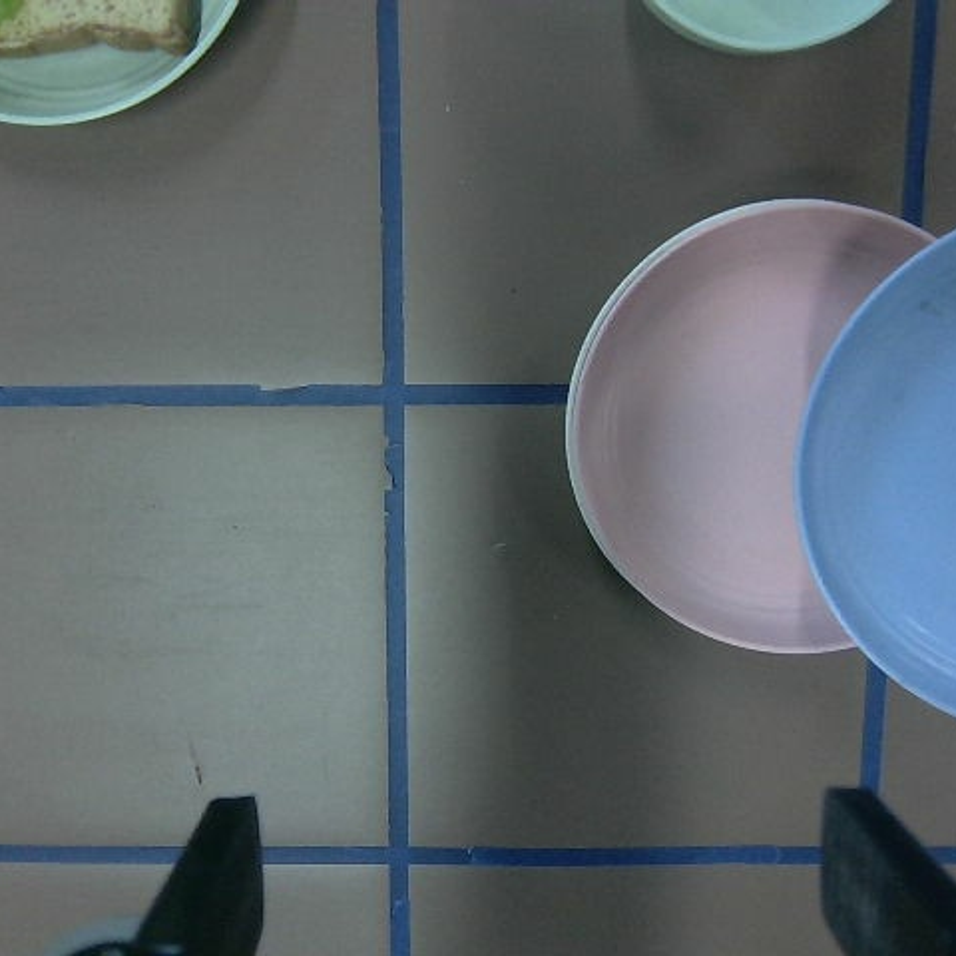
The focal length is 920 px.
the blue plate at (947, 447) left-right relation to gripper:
right
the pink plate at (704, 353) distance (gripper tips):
31.5 centimetres
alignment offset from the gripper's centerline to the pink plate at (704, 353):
right 10.1 centimetres, up 8.8 centimetres
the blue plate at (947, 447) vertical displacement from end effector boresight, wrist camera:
up 4.8 centimetres
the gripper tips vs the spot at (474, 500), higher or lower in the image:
lower
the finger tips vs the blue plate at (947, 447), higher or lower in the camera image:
lower
